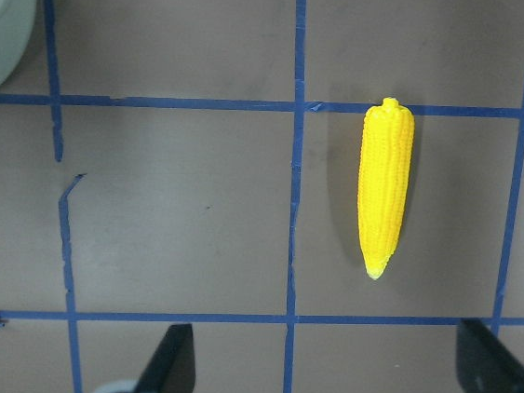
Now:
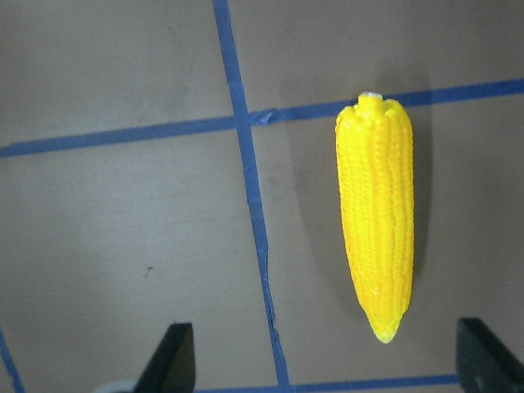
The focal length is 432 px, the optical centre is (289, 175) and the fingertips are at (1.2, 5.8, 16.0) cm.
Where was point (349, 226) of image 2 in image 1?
[365, 184]
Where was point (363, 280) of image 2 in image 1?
[368, 225]
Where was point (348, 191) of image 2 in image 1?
[369, 159]
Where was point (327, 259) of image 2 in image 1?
[339, 215]
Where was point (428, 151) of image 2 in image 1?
[418, 146]
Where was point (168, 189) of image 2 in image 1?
[236, 148]
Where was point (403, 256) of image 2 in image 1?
[398, 209]
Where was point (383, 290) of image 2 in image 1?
[382, 231]
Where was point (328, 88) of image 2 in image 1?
[360, 93]
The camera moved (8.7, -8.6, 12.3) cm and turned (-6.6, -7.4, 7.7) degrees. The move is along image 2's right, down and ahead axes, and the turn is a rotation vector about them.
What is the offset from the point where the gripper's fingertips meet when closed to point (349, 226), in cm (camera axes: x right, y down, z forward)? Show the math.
In image 1: (365, 184)
Lens distortion: small
Corrected for the turn = (365, 184) rotated by (6.6, 7.4, -7.7) degrees = (422, 119)
Shift in y = 119 - 226 = -107 px
Pixels from centre = 119 - 175 = -56 px
Depth = (focal length * move down - pixels from centre * move ahead) / shift = (432 * (-8.6) - (-56) * 12.3) / (-107) = (-3715.2 - (-688.8)) / (-107) = -3026.4 / (-107) = 28.3 cm
Right of the camera = (x - centre x) * depth / focal length = (349 - 289) * 28.3 / 432 = 3.9 cm
Down from the camera = (y - centre y) * depth / focal length = (226 - 175) * 28.3 / 432 = 3.3 cm
Offset = (right, down, depth) - fingertips = (3.9, 3.3, 28.3) - (1.2, 5.8, 16.0) = (2.7, -2.5, 12.3) cm
If I closed now, would that point be between the fingertips? no
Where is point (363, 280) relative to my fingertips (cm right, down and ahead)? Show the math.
In image 1: (368, 225)
Lens distortion: small
Corrected for the turn = (368, 225) rotated by (6.6, 7.4, -7.7) degrees = (430, 161)
Shift in y = 161 - 280 = -119 px
Pixels from centre = 161 - 175 = -14 px
Depth = (focal length * move down - pixels from centre * move ahead) / shift = (432 * (-8.6) - (-14) * 12.3) / (-119) = (-3715.2 - (-172.2)) / (-119) = -3543 / (-119) = 29.8 cm
Right of the camera = (x - centre x) * depth / focal length = (363 - 289) * 29.8 / 432 = 5.1 cm
Down from the camera = (y - centre y) * depth / focal length = (280 - 175) * 29.8 / 432 = 7.2 cm
Offset = (right, down, depth) - fingertips = (5.1, 7.2, 29.8) - (1.2, 5.8, 16.0) = (3.9, 1.4, 13.8) cm
If I closed now, would that point be between the fingertips? no
